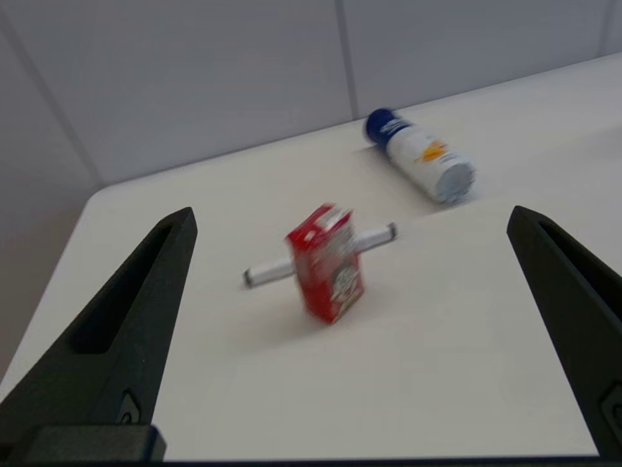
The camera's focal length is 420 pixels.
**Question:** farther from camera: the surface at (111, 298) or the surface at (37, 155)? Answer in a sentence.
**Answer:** Of the surface at (111, 298) and the surface at (37, 155), the camera is farther from the surface at (37, 155).

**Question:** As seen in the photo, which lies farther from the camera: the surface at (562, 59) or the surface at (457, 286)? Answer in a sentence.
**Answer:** Of the surface at (562, 59) and the surface at (457, 286), the one with the larger depth is the surface at (562, 59).

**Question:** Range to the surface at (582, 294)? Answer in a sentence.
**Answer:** In this image, the depth of the surface at (582, 294) is roughly 8.6 centimetres.

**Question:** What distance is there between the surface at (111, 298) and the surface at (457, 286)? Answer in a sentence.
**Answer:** As the crow flies, the surface at (111, 298) to the surface at (457, 286) is 30.3 centimetres.

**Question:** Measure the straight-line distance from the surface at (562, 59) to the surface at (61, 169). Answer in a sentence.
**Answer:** The distance from the surface at (562, 59) to the surface at (61, 169) is 77.5 centimetres.

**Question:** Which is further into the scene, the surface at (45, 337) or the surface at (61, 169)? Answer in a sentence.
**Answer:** Of the surface at (45, 337) and the surface at (61, 169), the one sitting further away is the surface at (61, 169).

